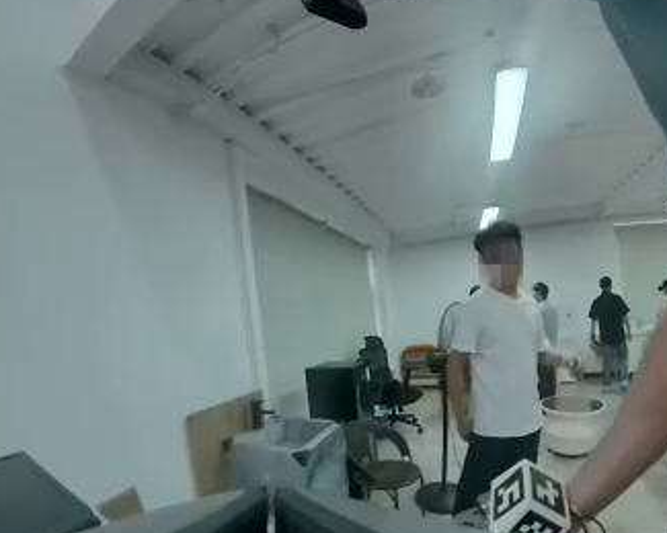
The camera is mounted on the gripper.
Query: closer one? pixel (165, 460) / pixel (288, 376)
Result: Pixel (165, 460).
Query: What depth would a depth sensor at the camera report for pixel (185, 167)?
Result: 5.7 ft.
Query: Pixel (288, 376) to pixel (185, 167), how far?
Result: 5.9 ft.
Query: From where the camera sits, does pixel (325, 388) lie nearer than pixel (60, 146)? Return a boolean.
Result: False
